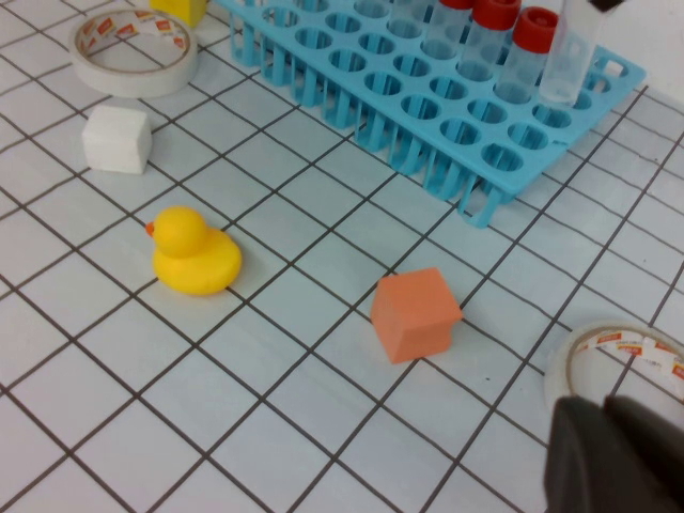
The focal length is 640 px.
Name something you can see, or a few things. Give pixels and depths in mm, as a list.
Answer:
- tape roll [626, 353]: 387 mm

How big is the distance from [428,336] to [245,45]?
0.293 meters

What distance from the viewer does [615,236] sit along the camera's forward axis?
455 mm

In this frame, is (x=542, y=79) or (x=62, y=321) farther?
(x=542, y=79)

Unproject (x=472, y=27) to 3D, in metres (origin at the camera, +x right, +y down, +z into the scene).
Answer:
(0.097, -0.165, 0.452)

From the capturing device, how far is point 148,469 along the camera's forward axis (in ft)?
1.002

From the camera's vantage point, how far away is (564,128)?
44.4 cm

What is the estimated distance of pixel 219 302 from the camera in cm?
37.0

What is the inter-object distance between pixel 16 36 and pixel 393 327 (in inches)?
14.85

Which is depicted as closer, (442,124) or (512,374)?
(512,374)

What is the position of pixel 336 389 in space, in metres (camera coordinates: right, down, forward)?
(0.001, 0.067, 0.346)

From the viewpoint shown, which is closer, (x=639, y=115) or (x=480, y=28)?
(x=480, y=28)

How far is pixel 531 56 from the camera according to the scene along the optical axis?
1.440ft

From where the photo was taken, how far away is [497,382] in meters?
0.364

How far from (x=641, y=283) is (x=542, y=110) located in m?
0.136

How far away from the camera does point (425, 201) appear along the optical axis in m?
0.450

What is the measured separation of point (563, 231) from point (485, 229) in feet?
0.186

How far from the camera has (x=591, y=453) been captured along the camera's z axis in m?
0.091
